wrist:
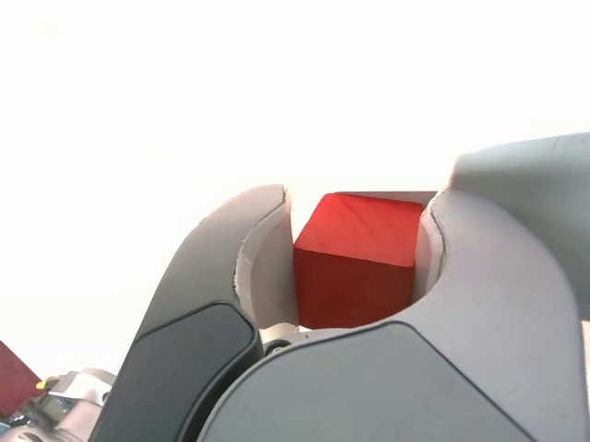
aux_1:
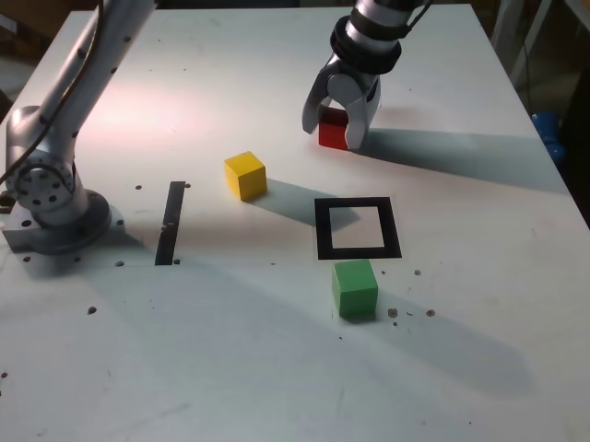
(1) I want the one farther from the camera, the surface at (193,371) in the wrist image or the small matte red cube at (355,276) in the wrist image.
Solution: the small matte red cube at (355,276) in the wrist image
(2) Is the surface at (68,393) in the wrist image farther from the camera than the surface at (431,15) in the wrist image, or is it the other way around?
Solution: the surface at (68,393) in the wrist image
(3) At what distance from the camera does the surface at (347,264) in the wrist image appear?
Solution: approximately 11 centimetres
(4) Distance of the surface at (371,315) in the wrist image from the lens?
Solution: approximately 11 centimetres
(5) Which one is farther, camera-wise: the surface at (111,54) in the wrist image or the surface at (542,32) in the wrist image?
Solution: the surface at (111,54) in the wrist image
